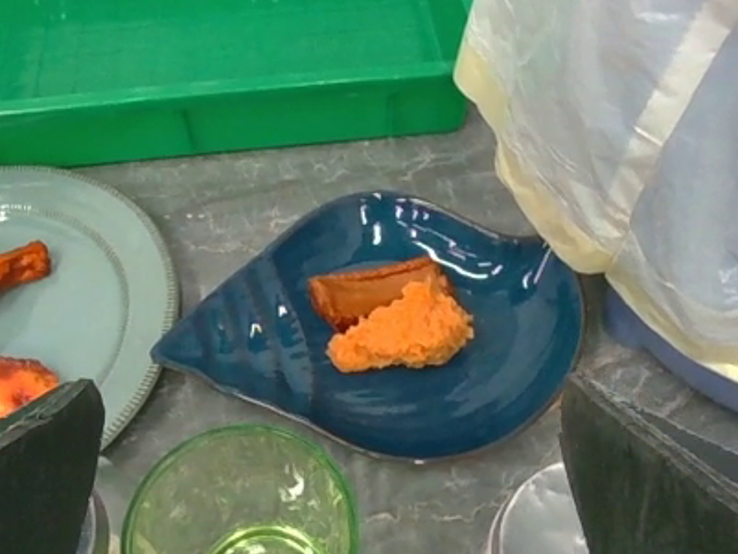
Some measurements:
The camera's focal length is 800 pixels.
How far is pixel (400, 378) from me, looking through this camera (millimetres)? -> About 398 mm.
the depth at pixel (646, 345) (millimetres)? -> About 405 mm.
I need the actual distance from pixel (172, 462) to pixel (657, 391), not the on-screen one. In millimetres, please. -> About 250 mm.
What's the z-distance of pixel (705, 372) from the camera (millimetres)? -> About 364 mm.
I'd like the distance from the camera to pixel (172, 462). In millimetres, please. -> About 289 mm.
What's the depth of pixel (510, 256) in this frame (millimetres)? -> About 426 mm.
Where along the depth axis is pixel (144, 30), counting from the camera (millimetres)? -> About 576 mm.
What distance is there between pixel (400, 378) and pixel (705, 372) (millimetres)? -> About 141 mm.
